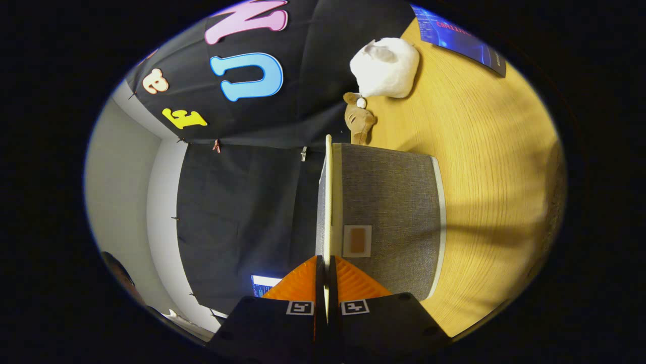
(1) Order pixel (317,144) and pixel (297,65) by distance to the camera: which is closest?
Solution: pixel (297,65)
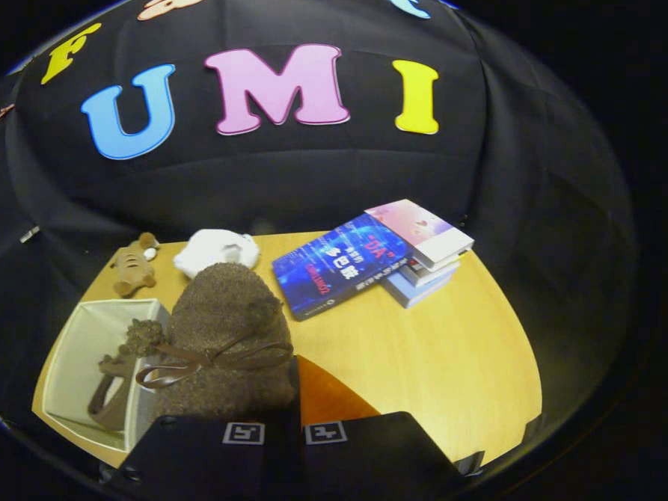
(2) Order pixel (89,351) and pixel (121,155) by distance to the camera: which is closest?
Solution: pixel (89,351)
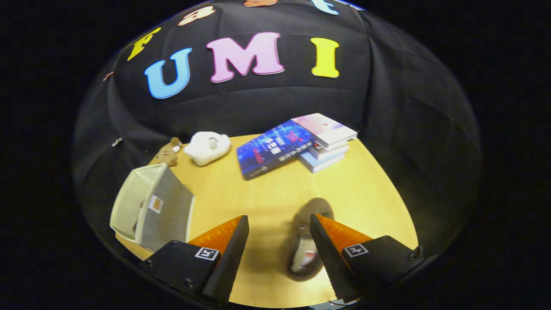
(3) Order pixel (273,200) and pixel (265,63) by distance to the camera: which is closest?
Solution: pixel (273,200)
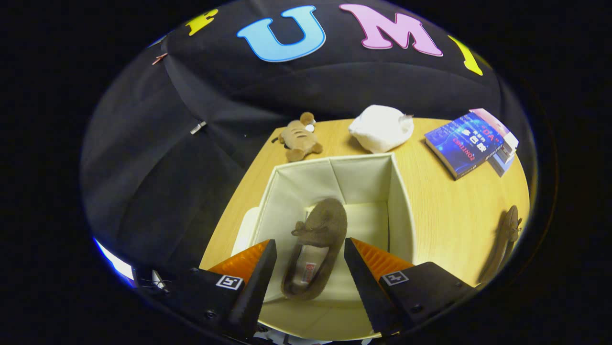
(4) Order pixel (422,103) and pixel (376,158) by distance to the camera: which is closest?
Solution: pixel (376,158)
